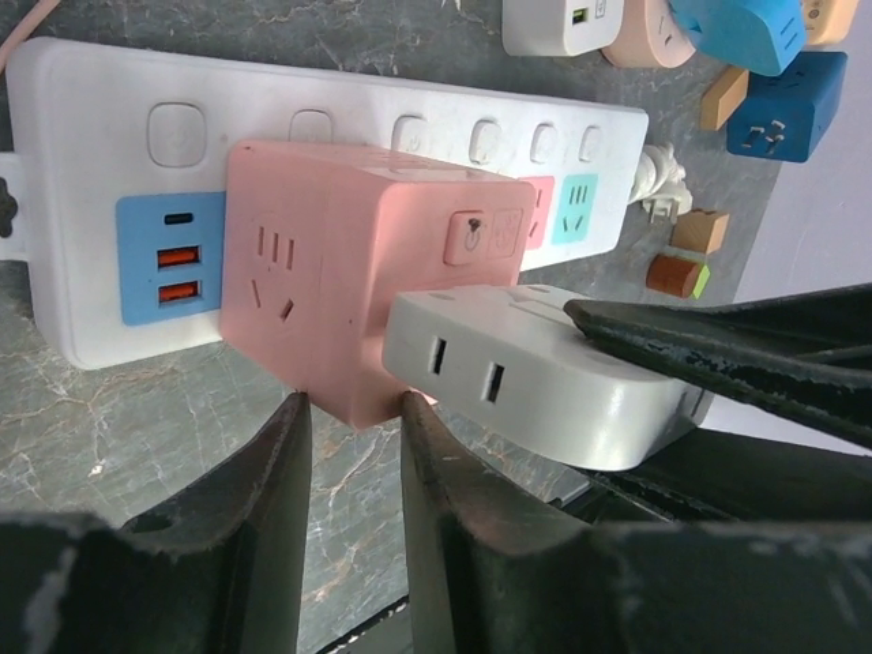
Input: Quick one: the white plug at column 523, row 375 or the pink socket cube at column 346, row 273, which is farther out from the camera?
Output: The pink socket cube
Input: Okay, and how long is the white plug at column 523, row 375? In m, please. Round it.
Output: 0.06 meters
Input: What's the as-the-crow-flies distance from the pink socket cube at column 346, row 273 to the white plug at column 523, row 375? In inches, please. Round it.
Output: 2 inches
